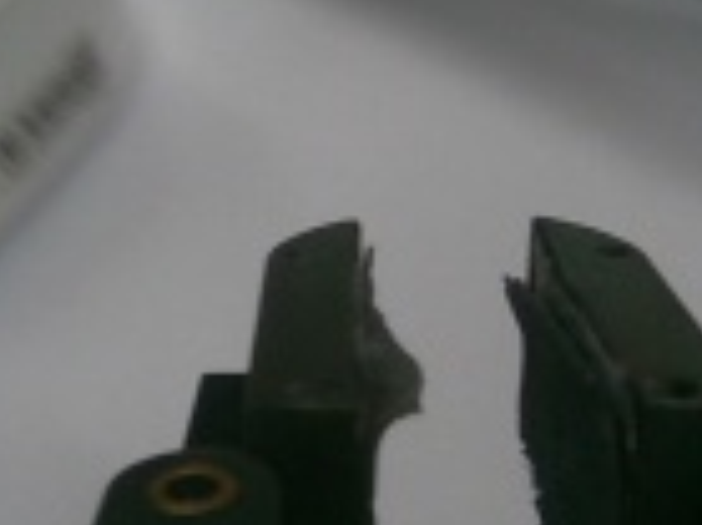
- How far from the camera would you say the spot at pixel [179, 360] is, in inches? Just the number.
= 7.6
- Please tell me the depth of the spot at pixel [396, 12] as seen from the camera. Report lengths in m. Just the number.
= 0.219
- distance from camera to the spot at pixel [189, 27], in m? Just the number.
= 0.220
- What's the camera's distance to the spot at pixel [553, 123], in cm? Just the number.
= 20.7
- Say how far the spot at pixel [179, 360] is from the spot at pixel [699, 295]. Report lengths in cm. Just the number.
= 9.2
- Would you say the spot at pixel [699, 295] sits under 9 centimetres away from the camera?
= No.
